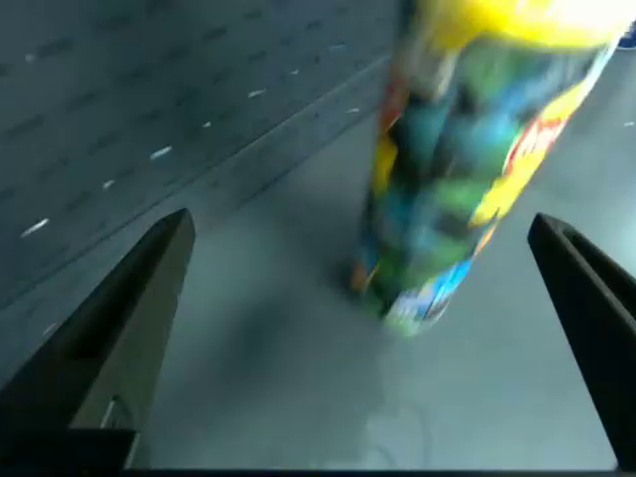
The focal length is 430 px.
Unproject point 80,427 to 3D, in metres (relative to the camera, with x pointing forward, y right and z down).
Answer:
(0.066, -0.036, 0.029)

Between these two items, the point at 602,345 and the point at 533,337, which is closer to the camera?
the point at 602,345

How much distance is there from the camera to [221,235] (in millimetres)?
320

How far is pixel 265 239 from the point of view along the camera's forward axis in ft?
1.041

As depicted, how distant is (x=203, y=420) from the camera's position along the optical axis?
9.63 inches

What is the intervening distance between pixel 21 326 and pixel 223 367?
0.115m

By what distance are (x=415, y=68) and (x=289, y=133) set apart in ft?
0.630

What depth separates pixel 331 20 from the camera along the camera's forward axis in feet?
0.990

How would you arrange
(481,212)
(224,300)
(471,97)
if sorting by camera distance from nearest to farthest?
1. (471,97)
2. (481,212)
3. (224,300)

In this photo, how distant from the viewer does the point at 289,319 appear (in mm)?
281

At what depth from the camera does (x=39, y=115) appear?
7.63 inches

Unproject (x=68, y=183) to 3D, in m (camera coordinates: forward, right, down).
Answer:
(0.222, -0.126, -0.028)

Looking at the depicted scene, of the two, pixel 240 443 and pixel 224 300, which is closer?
pixel 240 443

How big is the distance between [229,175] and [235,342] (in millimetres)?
115

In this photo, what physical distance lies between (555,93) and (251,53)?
18.3 cm

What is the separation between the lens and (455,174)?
16.7cm

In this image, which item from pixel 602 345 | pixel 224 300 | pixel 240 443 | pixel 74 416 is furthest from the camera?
pixel 224 300

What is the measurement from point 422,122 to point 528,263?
0.633 feet

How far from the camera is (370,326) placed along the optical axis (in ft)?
0.909

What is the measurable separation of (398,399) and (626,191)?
26.3cm

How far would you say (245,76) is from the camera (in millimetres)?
269

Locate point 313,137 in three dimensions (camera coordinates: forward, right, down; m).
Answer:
(0.358, -0.003, -0.083)

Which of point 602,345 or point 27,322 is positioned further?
point 27,322
